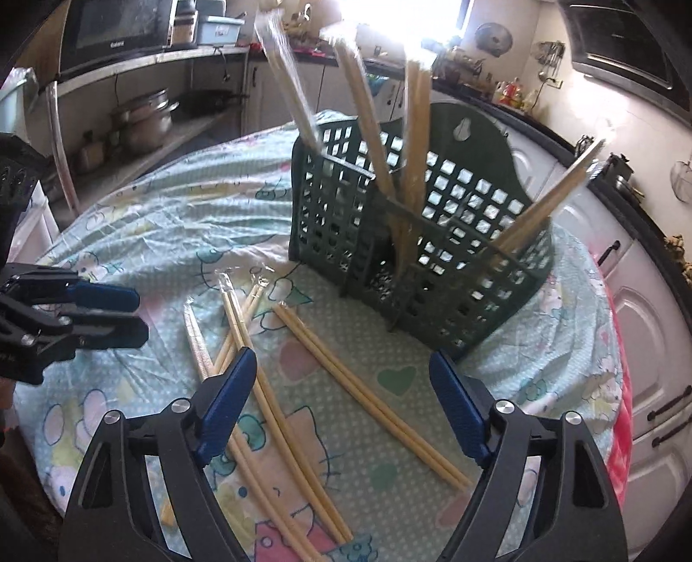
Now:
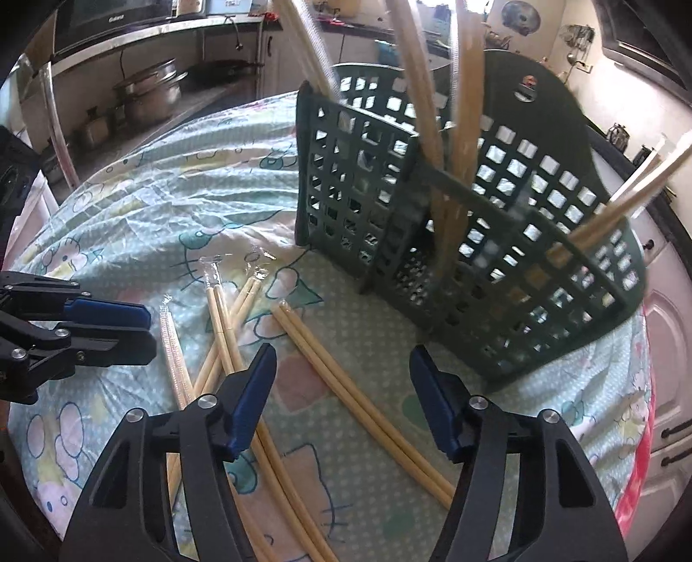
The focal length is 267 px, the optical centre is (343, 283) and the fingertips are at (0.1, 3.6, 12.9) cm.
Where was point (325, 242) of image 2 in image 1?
[313, 257]
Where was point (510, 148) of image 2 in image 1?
[452, 177]
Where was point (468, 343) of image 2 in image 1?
[425, 328]
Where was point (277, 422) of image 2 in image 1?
[281, 390]
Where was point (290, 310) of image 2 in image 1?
[288, 308]
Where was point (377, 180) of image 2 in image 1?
[350, 209]
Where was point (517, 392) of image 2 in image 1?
[476, 369]
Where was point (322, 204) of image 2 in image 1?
[310, 228]
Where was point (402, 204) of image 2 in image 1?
[368, 225]
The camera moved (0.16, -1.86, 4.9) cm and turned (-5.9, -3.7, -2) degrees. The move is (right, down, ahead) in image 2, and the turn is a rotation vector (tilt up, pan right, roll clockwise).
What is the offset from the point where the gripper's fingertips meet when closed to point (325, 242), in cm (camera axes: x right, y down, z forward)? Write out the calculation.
Same point in image 1: (313, 257)
Lens distortion: small
Corrected for the turn = (313, 257) rotated by (5.9, 3.7, 2) degrees = (331, 228)
Disparity in y = 228 − 242 = -14 px
Pixels from centre = 228 − 283 = -55 px
Depth = (focal length × move down − pixels from centre × move ahead) ÷ disparity = (267 × (-1.86) − (-55) × 4.9) ÷ (-14) = (-496.62 − (-269.5)) ÷ (-14) = -227.12 ÷ (-14) = 16.2 cm
Right of the camera = (x − centre x) × depth ÷ focal length = (325 − 343) × 16.2 ÷ 267 = -1.1 cm
Down from the camera = (y − centre y) × depth ÷ focal length = (242 − 283) × 16.2 ÷ 267 = -2.5 cm
Offset = (right, down, depth) − fingertips = (-1.1, -2.5, 16.2) − (0.1, 3.6, 12.9) = (-1.2, -6.1, 3.3) cm
Would the fingertips close on that exact spot? no
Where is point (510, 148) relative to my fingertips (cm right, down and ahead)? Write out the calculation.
Same point in image 1: (452, 177)
Lens distortion: too large to triangulate
Depth ≈ 11.5 cm
Right of the camera ≈ 9.5 cm
Down from the camera ≈ -7.7 cm
Offset = (right, down, depth) − fingertips = (9.5, -7.7, 11.5) − (0.1, 3.6, 12.9) = (9.4, -11.3, -1.4) cm
Would the fingertips close on that exact spot? no
